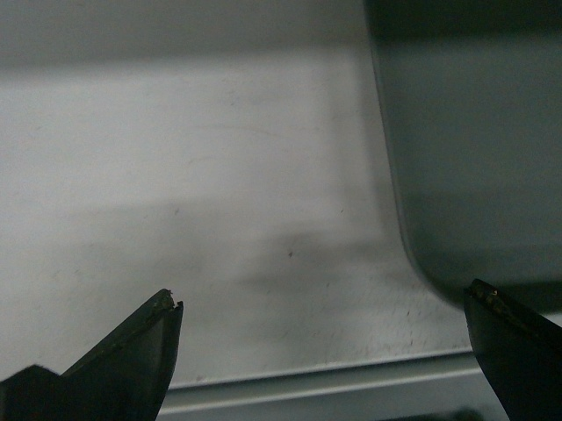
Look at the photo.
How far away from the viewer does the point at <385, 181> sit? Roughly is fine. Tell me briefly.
The camera is 141 millimetres from the point at <385, 181>.
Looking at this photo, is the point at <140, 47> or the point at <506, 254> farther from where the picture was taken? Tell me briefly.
The point at <140, 47>.
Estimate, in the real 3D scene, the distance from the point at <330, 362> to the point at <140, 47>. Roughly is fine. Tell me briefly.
They're about 150 millimetres apart.
